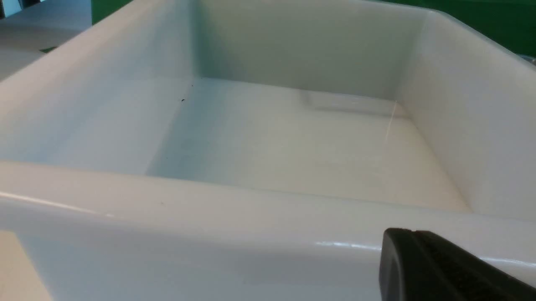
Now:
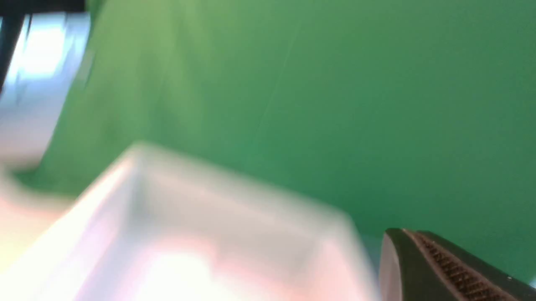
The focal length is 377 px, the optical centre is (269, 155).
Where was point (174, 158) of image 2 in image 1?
out of view
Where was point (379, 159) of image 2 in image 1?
out of view
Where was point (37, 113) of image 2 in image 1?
[71, 17]
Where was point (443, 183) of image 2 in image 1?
out of view
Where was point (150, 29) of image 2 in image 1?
out of view
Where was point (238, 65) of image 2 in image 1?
out of view
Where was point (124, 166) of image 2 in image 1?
out of view
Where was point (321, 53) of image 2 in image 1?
out of view
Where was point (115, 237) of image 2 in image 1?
[184, 80]
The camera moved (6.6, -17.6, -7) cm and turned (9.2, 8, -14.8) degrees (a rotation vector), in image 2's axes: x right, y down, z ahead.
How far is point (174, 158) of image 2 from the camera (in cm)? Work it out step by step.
In image 1: out of view, so can't triangulate
Estimated depth: about 66.8 cm
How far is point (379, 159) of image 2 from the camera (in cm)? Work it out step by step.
In image 1: out of view, so can't triangulate
Estimated depth: about 66.6 cm
